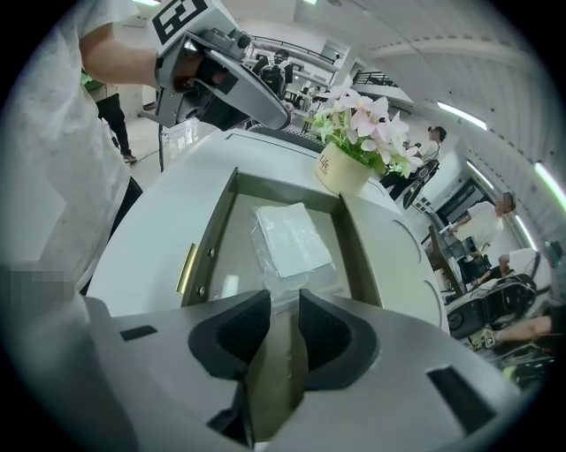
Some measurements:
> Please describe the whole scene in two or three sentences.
A gripper with black fingertips reaches toward an open tray on a white table, where a white packet in clear plastic lies. A pot of pale pink and white flowers stands behind the tray, and at the left someone in a light top is by another grey handheld device with a black-and-white marker on it. Beyond the table is a bright indoor workspace with several people, equipment and long ceiling lights.
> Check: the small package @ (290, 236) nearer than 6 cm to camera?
no
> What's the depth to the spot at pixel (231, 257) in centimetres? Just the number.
12.3
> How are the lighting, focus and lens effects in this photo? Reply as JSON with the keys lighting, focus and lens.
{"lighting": "bright indoor light from ceiling tubes", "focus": "somewhat soft, with the tray and flowers fairly clear", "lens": "strong fisheye distortion with dark corners"}
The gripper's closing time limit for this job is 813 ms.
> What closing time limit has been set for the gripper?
813 ms
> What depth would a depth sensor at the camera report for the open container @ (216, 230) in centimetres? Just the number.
12.2
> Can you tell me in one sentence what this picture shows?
A wide-angle view from a gripper shows its dark fingertips in front of an open tray on a white table, with a plastic-wrapped white packet inside and a pot of flowers behind it.
